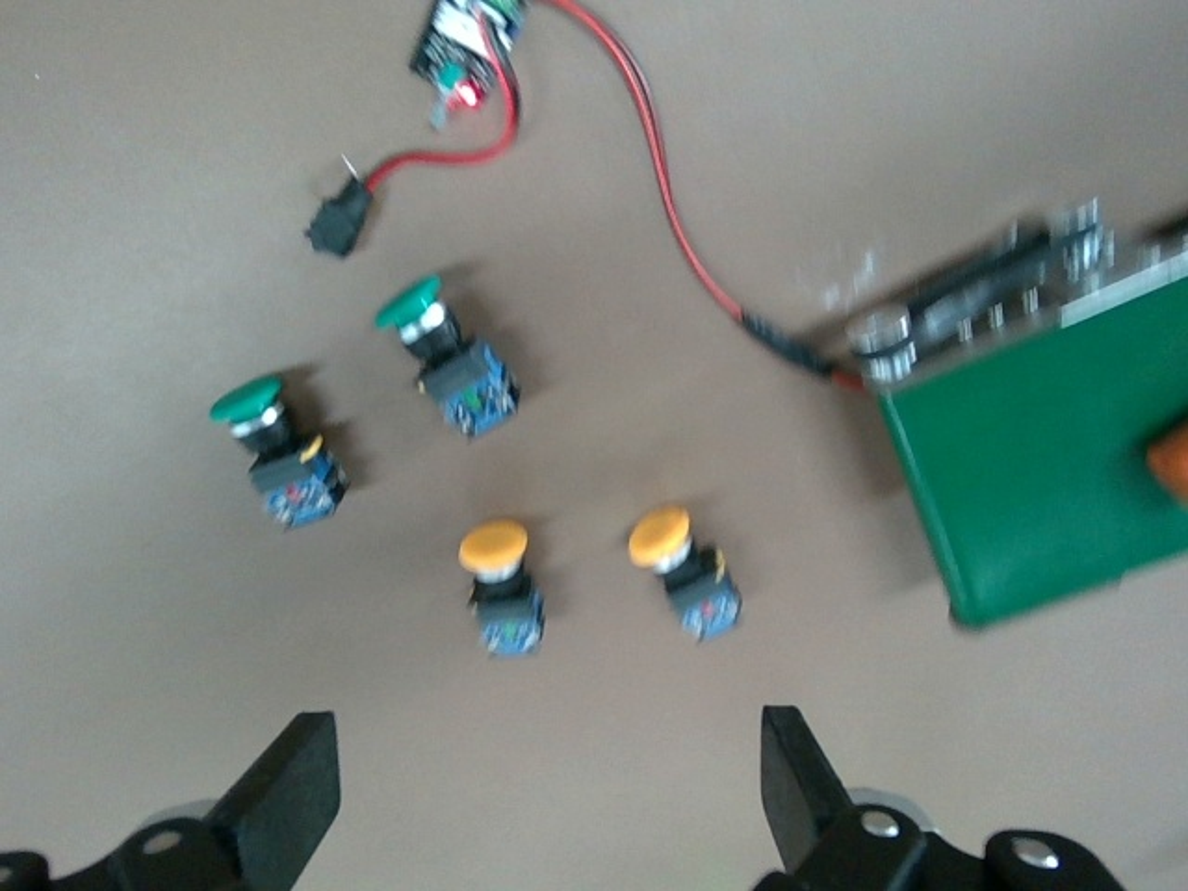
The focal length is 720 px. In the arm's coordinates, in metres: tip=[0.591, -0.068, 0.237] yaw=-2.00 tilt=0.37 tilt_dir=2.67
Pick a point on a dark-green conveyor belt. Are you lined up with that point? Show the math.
Dark-green conveyor belt: pixel (1040, 463)
Going straight down, the gripper lands at: (585, 363)
Gap right in the picture ≈ 0.213 m
Gap up in the picture ≈ -0.028 m
Picture right, in the arm's axes = (cos(yaw), sin(yaw)) = (cos(-2.00), sin(-2.00)) = (-0.416, -0.909)
Picture up, in the arm's axes = (-sin(yaw), cos(yaw)) = (0.909, -0.416)
Move = gap right · picture right + gap up · picture up = 0.213 · (-0.416, -0.909) + (-0.028) · (0.909, -0.416) = (-0.114, -0.182) m
Goal = tip + move = (0.591, -0.068) + (-0.114, -0.182) = (0.477, -0.250) m
Length of the move = √((-0.114)² + (-0.182)²) = 0.215 m
Lined up (within 0.02 m)? 0.215 ≥ 0.02, so no
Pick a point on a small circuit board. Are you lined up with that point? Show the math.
Small circuit board: pixel (466, 47)
Going straight down, the gripper lands at: (585, 363)
Gap right in the picture ≈ -0.047 m
Gap up in the picture ≈ 0.150 m
Picture right, in the arm's axes = (cos(yaw), sin(yaw)) = (cos(-2.00), sin(-2.00)) = (-0.416, -0.909)
Picture up, in the arm's axes = (-sin(yaw), cos(yaw)) = (0.909, -0.416)
Move = gap right · picture right + gap up · picture up = -0.047 · (-0.416, -0.909) + 0.150 · (0.909, -0.416) = (0.156, -0.020) m
Goal = tip + move = (0.591, -0.068) + (0.156, -0.020) = (0.747, -0.088) m
Length of the move = √(0.156² + (-0.020)²) = 0.157 m
Lined up (within 0.02 m)? 0.157 ≥ 0.02, so no
